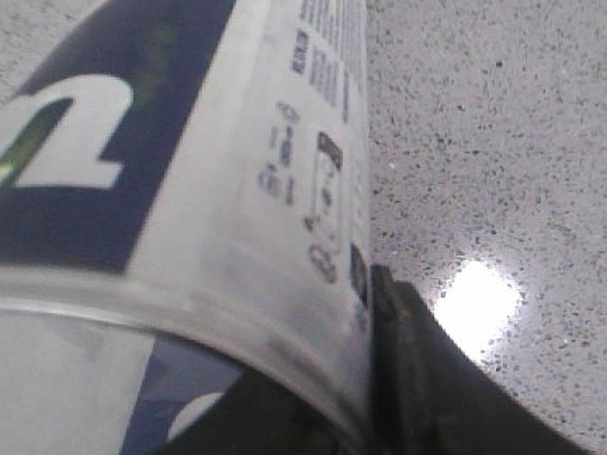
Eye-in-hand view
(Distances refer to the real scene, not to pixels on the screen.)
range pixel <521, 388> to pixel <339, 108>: 20 cm
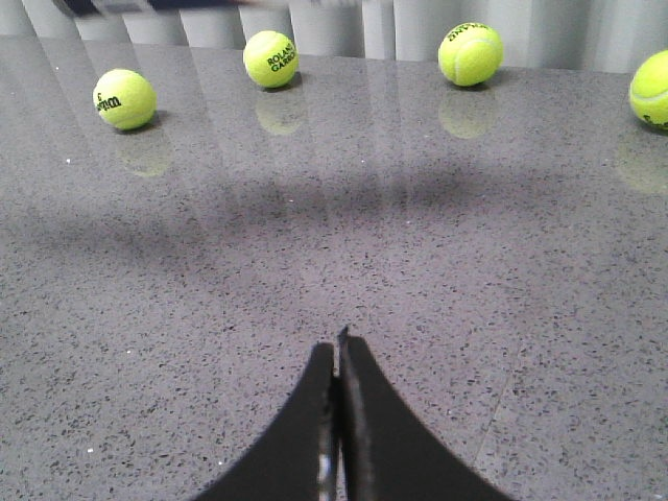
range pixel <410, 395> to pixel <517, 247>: 14 cm
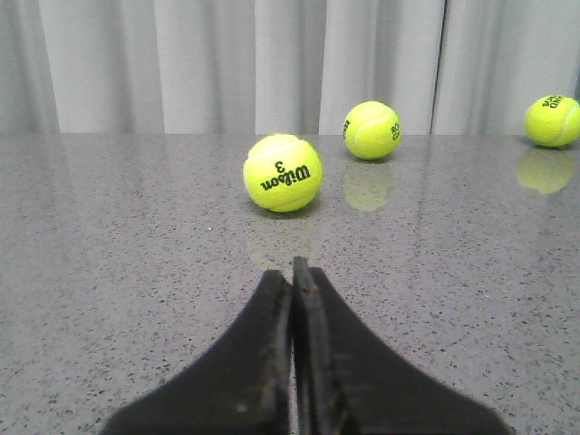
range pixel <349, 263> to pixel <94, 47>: 53 cm
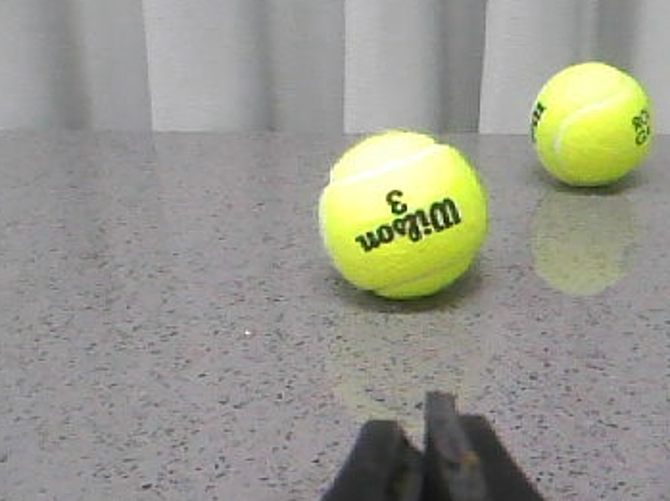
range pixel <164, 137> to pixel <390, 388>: 41 cm
